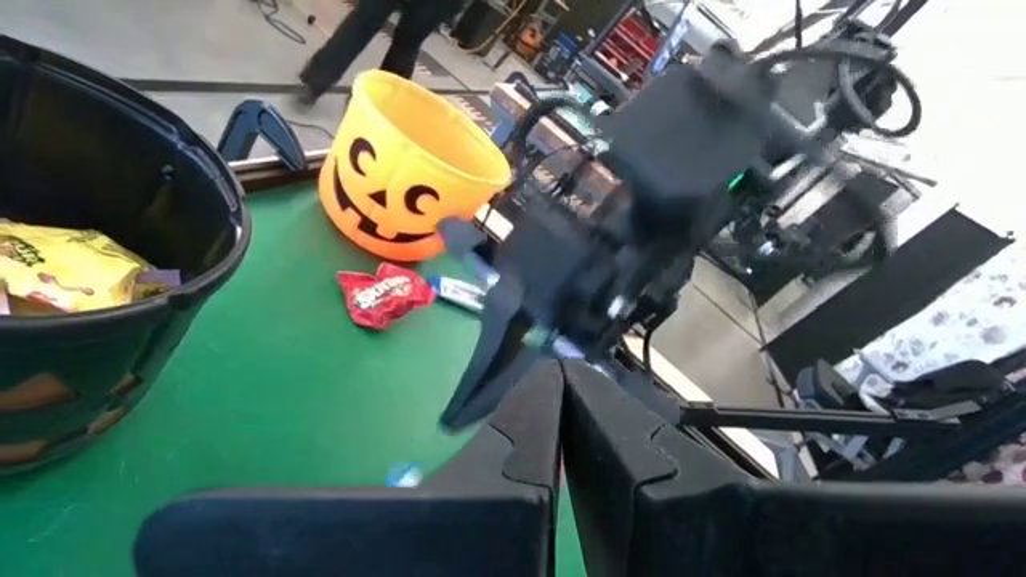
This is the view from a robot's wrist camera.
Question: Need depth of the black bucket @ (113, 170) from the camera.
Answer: Roughly 280 mm from the viewpoint.

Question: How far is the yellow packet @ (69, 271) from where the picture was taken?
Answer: Looks like 239 mm.

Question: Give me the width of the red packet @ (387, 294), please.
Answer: 70 mm wide.

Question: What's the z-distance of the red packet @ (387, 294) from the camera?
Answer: Its depth is about 458 mm.

